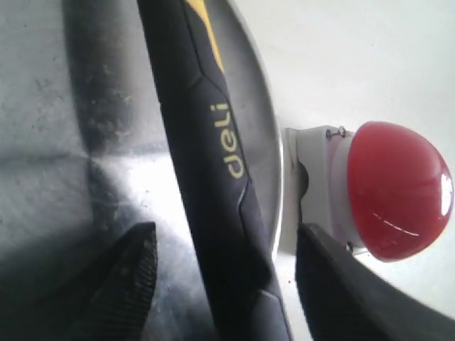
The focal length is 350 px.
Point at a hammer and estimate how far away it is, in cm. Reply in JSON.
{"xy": [214, 157], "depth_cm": 9.4}
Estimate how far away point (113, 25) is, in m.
0.133
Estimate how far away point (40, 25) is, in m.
0.115
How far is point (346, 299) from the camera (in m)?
0.078
